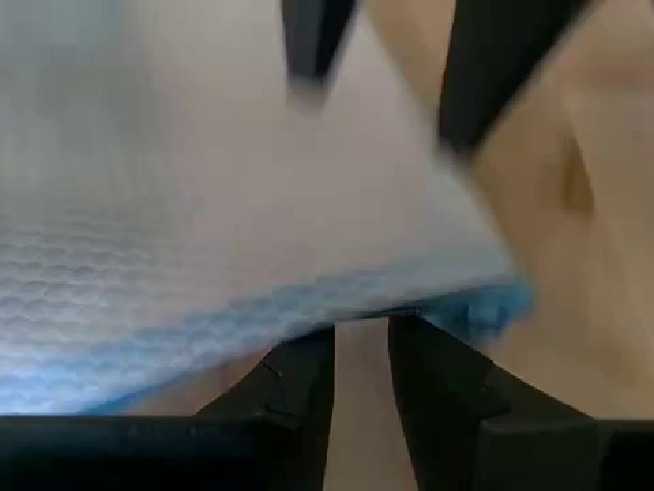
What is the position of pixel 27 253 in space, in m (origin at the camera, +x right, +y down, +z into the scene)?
(-0.079, 0.002, 0.114)

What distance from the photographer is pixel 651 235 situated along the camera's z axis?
142mm

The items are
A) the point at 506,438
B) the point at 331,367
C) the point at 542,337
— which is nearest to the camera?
the point at 506,438

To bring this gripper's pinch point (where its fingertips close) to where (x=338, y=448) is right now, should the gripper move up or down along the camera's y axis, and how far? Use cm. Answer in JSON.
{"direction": "down", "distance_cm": 3.0}

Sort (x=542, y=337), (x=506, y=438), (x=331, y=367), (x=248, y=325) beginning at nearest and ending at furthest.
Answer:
(x=506, y=438) → (x=331, y=367) → (x=248, y=325) → (x=542, y=337)

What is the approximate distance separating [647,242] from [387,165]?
0.286ft

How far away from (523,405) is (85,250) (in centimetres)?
10.8

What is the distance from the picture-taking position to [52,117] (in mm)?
137

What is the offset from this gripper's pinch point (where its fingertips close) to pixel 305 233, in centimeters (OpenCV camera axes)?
(-1.4, -2.3, 0.9)

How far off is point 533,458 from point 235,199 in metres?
0.10

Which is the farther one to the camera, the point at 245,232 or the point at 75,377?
the point at 245,232

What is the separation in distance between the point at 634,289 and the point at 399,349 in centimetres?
9.2

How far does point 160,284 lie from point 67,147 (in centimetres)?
5.8

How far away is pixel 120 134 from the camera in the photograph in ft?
0.45

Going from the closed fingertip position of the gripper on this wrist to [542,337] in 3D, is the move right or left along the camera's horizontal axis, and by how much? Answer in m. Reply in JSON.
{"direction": "right", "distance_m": 0.053}

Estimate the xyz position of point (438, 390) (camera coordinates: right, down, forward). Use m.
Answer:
(0.017, 0.022, 0.068)

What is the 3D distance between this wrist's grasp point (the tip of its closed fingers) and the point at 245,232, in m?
0.04

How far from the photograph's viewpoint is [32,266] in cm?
11.2

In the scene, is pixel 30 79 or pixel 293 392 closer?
pixel 293 392

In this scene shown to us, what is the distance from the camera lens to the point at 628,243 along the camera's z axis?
140 millimetres

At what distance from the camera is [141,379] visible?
0.325 feet

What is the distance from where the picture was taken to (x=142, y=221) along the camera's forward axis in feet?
0.40

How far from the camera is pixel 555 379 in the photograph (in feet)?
0.39

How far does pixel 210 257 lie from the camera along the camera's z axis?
0.12m

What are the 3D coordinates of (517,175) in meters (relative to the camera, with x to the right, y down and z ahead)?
(0.064, -0.024, 0.150)
